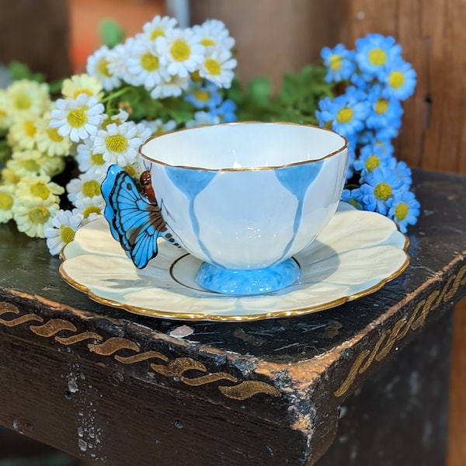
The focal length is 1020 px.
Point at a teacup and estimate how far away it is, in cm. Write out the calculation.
Position in the image: (232, 199)
Edge pixels: (106, 217), (342, 185)
Size in pixels = √((342 - 106)² + (217 - 185)²) = 238 px
True size ≈ 9.3 cm
Depth = focal length × true size / size in pixels = 1020 × 9.3 / 238 = 39.9 cm
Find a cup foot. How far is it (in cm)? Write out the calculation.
Position in the image: (248, 278)
Edge pixels: (196, 281), (300, 275)
Size in pixels = √((300 - 196)² + (281 - 275)²) = 104 px
True size ≈ 4.2 cm
Depth = focal length × true size / size in pixels = 1020 × 4.2 / 104 = 41.2 cm
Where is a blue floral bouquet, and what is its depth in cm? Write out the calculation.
Position in the image: (372, 124)
Edge pixels: (359, 39), (400, 230)
Size in pixels = √((400 - 359)² + (230 - 39)²) = 195 px
True size ≈ 10.5 cm
Depth = focal length × true size / size in pixels = 1020 × 10.5 / 195 = 54.9 cm
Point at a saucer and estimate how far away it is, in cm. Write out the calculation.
Position in the image: (178, 290)
Edge pixels: (66, 280), (408, 262)
Size in pixels = √((408 - 66)² + (280 - 262)²) = 342 px
True size ≈ 13.6 cm
Depth = focal length × true size / size in pixels = 1020 × 13.6 / 342 = 40.6 cm
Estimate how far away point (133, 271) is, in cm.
41.4
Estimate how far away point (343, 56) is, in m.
0.569
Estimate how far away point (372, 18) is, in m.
0.617
